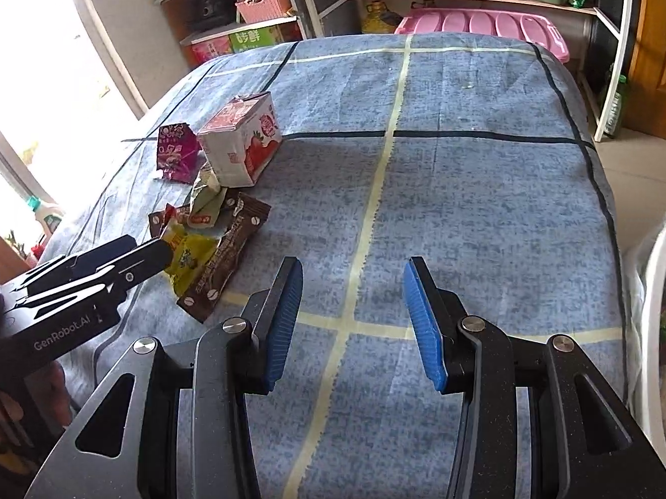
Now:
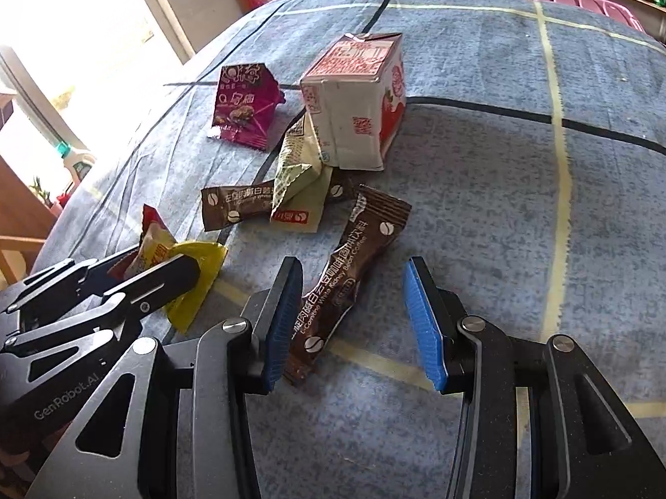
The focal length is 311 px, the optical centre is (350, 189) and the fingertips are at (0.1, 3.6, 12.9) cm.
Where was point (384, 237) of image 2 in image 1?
[253, 226]
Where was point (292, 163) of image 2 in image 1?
[198, 186]
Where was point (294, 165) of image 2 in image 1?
[198, 187]
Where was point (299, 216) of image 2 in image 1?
[205, 219]
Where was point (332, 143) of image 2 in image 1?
[221, 171]
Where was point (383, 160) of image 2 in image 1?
[253, 179]
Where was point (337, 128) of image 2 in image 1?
[221, 161]
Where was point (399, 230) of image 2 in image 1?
[263, 222]
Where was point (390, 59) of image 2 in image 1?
[253, 112]
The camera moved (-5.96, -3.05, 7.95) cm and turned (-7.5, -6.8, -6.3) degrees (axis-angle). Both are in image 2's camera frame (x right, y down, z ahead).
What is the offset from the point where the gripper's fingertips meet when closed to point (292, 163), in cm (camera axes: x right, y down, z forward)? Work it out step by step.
In image 1: (198, 186)
Lens distortion: too large to triangulate
Depth by eye: about 15.3 cm
Right of the camera = (x - centre x) * depth / focal length = (292 - 350) * 15.3 / 311 = -2.9 cm
Down from the camera = (y - centre y) * depth / focal length = (163 - 189) * 15.3 / 311 = -1.3 cm
Offset = (right, down, depth) - fingertips = (-2.9, -1.3, 15.3) - (0.1, 3.6, 12.9) = (-3.0, -4.9, 2.4) cm
Would the fingertips close on that exact spot? no
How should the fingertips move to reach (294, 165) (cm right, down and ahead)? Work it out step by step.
In image 1: (198, 187)
Lens distortion: too large to triangulate
Depth by eye: about 15.3 cm
Right of the camera = (x - centre x) * depth / focal length = (294 - 350) * 15.3 / 311 = -2.8 cm
Down from the camera = (y - centre y) * depth / focal length = (165 - 189) * 15.3 / 311 = -1.2 cm
Offset = (right, down, depth) - fingertips = (-2.8, -1.2, 15.3) - (0.1, 3.6, 12.9) = (-2.9, -4.8, 2.4) cm
Would the fingertips close on that exact spot? no
